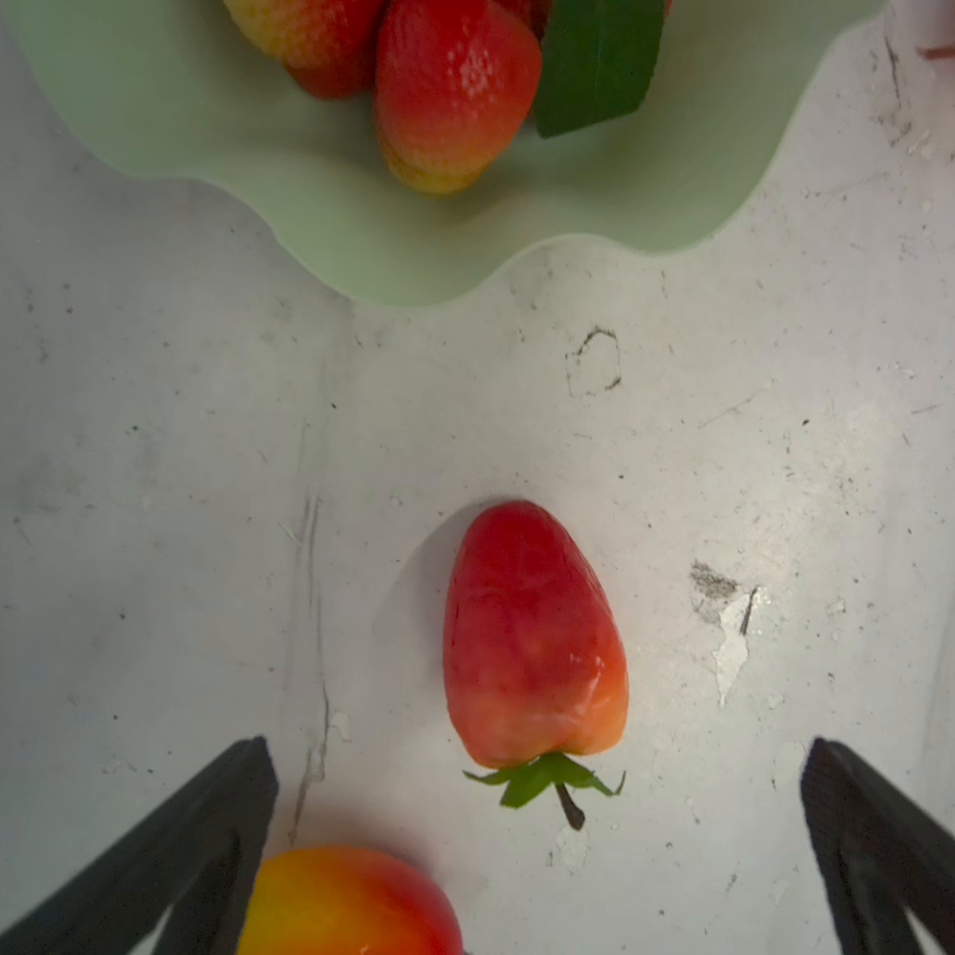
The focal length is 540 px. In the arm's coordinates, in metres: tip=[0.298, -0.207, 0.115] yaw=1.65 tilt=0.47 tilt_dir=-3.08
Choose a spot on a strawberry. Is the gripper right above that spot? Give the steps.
Strawberry: pixel (536, 681)
Where the gripper would land: (537, 671)
Error right in the image ≈ 0.000 m
Error up in the image ≈ -0.003 m
Image right, in the arm's axes = (cos(yaw), sin(yaw)) = (cos(1.65), sin(1.65)) = (-0.079, 0.997)
Image up, in the arm's axes = (-sin(yaw), cos(yaw)) = (-0.997, -0.079)
Move = error right × image right + error up × image up = 0.000 × (-0.079, 0.997) + (-0.003) × (-0.997, -0.079) = (0.003, 0.000) m
New position = tip + move = (0.298, -0.207) + (0.003, 0.000) = (0.301, -0.207) m
Distance to move = √(0.003² + 0.000²) = 0.003 m
Lined up (within 0.02 m)? 0.003 < 0.02, so yes
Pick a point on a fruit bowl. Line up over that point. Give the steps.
Fruit bowl: pixel (170, 97)
Where the gripper would land: (537, 671)
Error right in the image ≈ -0.090 m
Error up in the image ≈ 0.138 m
Image right, in the arm's axes = (cos(yaw), sin(yaw)) = (cos(1.65), sin(1.65)) = (-0.079, 0.997)
Image up, in the arm's axes = (-sin(yaw), cos(yaw)) = (-0.997, -0.079)
Move = error right × image right + error up × image up = -0.090 × (-0.079, 0.997) + 0.138 × (-0.997, -0.079) = (-0.130, -0.101) m
New position = tip + move = (0.298, -0.207) + (-0.130, -0.101) = (0.168, -0.308) m
Distance to move = √((-0.130)² + (-0.101)²) = 0.165 m
Lined up before moving (within 0.02 m)? 0.165 ≥ 0.02, so no
